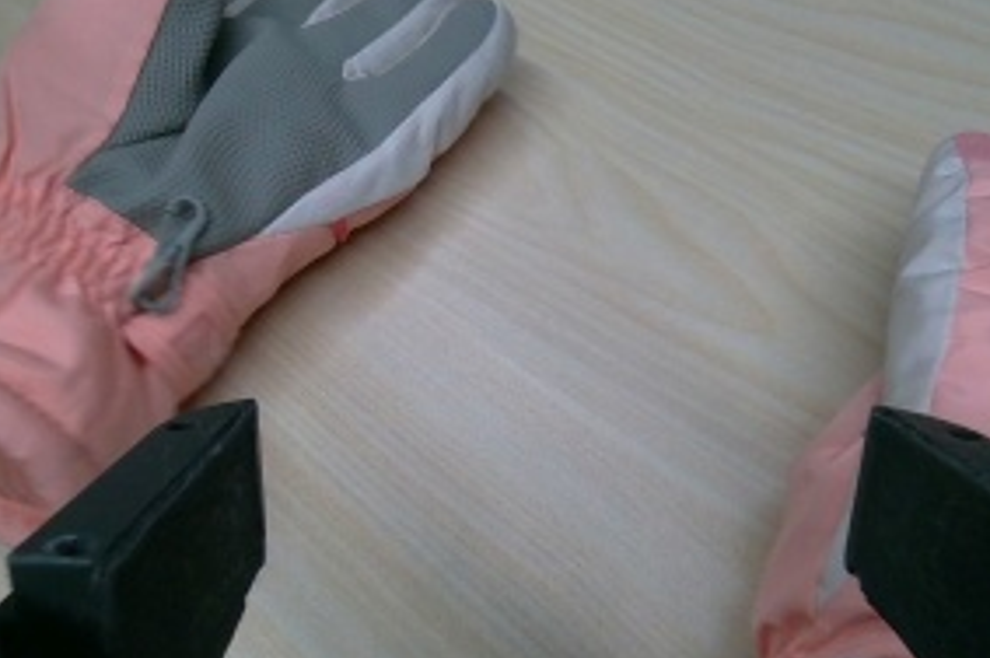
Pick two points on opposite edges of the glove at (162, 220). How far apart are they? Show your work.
True span ≈ 8.4 cm
Opposite edges: (4, 61), (250, 309)
Apparent span = √((250 - 4)² + (309 - 61)²) = 349 px
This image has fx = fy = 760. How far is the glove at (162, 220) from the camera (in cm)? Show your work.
Distance from the camera = focal length · true span / apparent span = 760 · 8.4 / 349 = 18.3 cm
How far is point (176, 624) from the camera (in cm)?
7.3
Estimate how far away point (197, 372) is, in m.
0.183
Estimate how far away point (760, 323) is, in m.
0.190
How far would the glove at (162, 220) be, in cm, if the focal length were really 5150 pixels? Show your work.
Distance from the camera = focal length · true span / apparent span = 5150 · 8.4 / 349 = 124.0 cm
